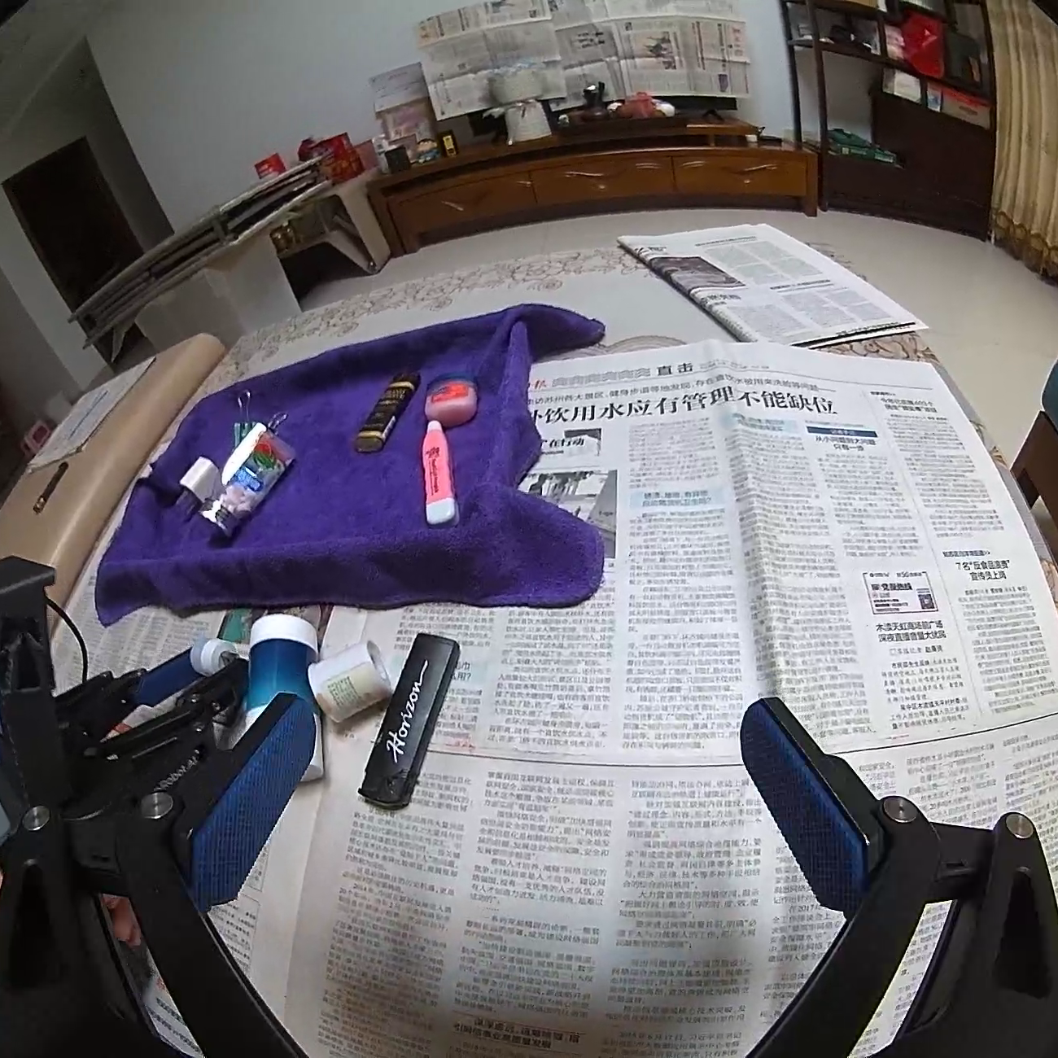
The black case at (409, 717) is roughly 2.3 cm across.
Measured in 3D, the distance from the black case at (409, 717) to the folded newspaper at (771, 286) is 43.4 cm.
